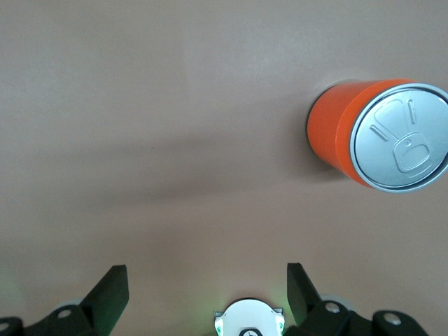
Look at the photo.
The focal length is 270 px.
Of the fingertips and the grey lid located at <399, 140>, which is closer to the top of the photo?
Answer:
the grey lid located at <399, 140>
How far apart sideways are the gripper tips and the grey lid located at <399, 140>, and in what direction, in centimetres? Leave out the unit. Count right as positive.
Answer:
+26.9
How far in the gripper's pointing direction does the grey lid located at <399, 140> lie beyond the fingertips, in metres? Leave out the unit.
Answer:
0.241
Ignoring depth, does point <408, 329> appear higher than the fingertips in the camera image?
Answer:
no
